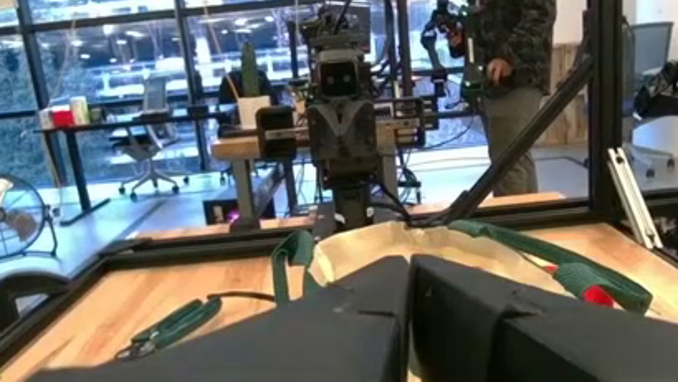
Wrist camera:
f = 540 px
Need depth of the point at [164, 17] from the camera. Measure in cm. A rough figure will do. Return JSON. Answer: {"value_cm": 404}
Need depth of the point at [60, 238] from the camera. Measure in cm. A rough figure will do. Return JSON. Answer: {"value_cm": 376}
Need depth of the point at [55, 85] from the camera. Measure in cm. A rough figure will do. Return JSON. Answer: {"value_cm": 416}
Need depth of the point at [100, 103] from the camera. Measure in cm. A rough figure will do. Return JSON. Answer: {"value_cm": 415}
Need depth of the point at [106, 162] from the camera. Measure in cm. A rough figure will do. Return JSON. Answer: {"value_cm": 428}
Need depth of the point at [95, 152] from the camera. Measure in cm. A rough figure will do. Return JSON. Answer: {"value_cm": 426}
